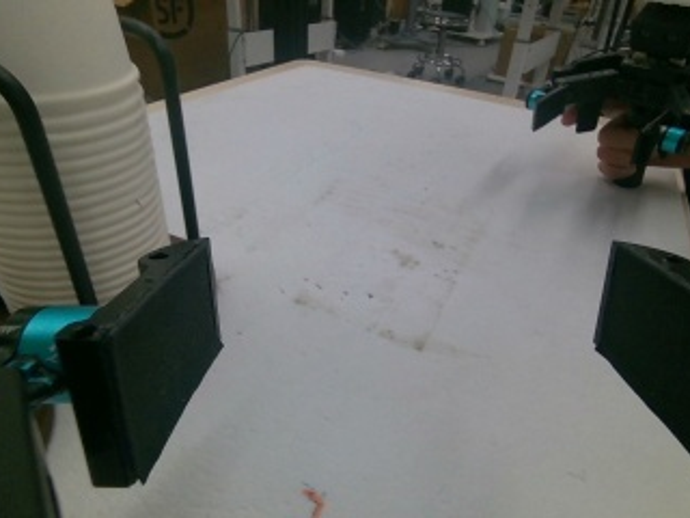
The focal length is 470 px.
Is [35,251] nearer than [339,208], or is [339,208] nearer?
[35,251]

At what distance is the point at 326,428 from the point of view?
0.191 m

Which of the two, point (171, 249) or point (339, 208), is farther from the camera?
point (339, 208)

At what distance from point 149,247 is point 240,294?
0.188 ft

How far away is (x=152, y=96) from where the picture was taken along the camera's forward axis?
99.78 inches

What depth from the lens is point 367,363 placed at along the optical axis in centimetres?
22.2

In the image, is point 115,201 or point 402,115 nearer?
point 115,201

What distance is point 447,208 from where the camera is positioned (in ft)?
1.171

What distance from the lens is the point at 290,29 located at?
4.627 ft

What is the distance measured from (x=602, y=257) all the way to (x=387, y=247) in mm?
149

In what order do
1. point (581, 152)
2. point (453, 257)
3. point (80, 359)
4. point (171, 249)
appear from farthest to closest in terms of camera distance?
point (581, 152) → point (453, 257) → point (171, 249) → point (80, 359)

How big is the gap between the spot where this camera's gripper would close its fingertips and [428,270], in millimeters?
178

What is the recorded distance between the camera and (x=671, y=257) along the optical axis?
3.44 inches

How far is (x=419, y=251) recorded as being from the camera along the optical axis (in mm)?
305

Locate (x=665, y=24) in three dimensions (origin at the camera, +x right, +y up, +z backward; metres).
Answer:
(0.229, 0.168, -0.323)

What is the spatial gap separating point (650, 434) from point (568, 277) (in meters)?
0.115

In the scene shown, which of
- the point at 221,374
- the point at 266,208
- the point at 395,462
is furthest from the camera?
the point at 266,208

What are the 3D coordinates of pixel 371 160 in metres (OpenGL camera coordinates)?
(0.025, 0.089, -0.424)

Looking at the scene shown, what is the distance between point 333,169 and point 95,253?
238 millimetres

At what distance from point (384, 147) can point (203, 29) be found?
2440 millimetres

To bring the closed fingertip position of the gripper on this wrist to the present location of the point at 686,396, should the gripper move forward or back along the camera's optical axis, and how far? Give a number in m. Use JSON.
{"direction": "back", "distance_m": 0.038}

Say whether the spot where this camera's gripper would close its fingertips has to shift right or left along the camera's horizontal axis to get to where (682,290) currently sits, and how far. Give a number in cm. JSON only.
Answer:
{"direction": "right", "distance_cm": 4.3}

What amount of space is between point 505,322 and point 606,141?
0.235 m

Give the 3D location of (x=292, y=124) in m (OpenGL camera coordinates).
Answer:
(-0.055, 0.141, -0.491)

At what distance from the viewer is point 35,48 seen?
0.512 ft

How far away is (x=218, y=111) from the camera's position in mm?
509

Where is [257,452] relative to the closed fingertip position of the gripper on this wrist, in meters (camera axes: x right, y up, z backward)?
(-0.048, -0.067, -0.068)
